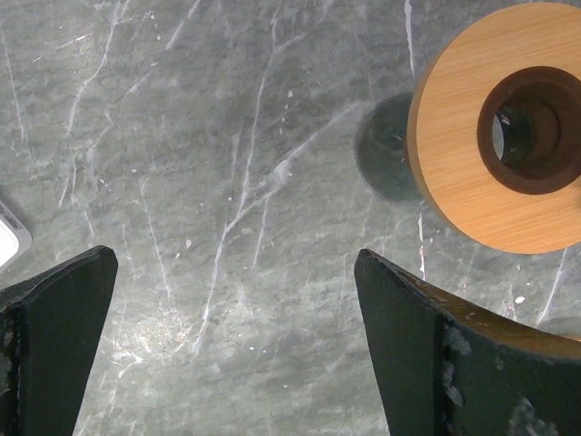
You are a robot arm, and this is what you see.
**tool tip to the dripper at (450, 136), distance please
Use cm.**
approximately 12.3 cm

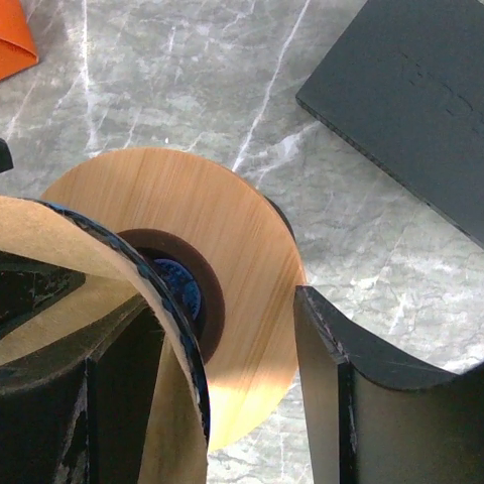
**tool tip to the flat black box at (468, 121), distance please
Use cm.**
approximately 18.4 cm

